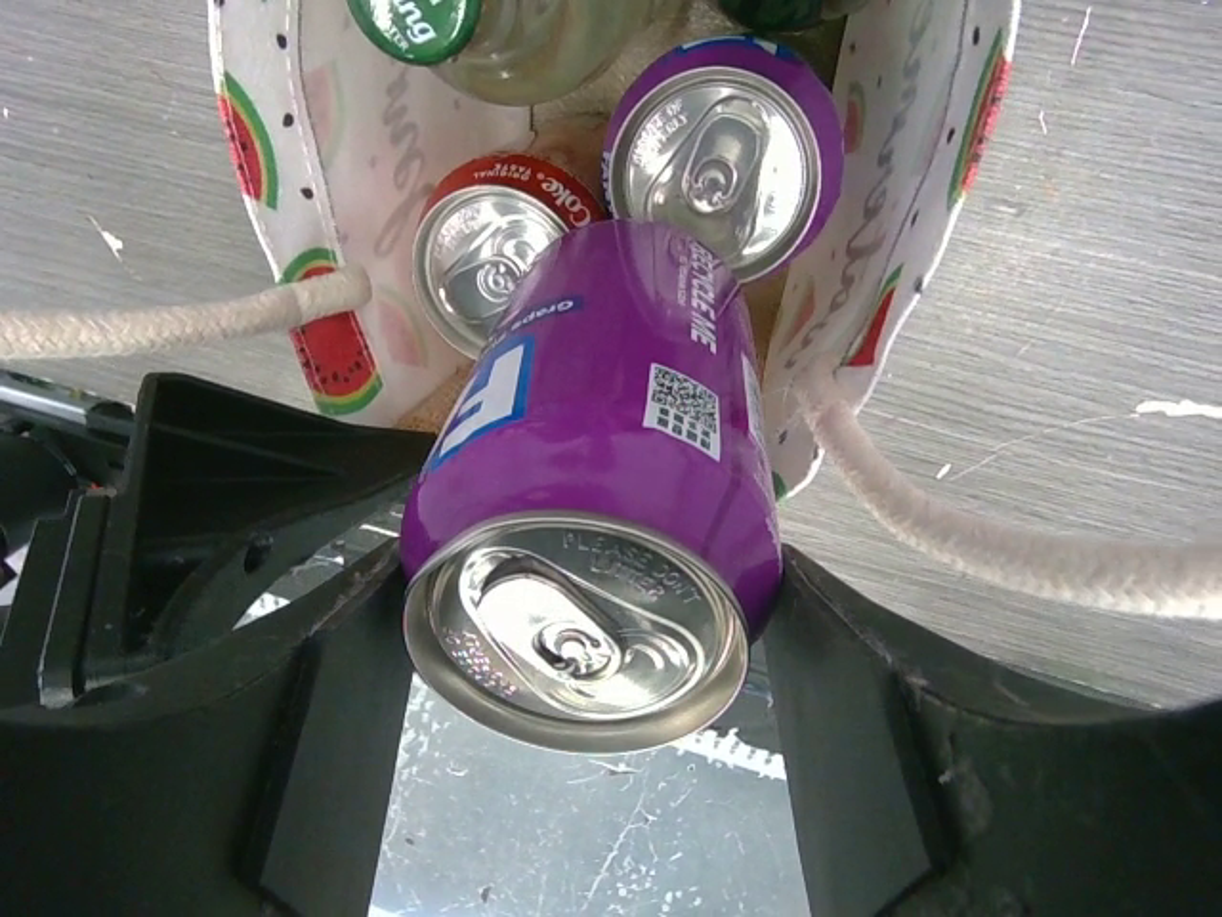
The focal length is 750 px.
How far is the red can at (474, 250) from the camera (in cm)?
22.0
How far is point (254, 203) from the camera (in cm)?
19.6
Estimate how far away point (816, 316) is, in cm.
24.8
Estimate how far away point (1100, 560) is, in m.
0.111
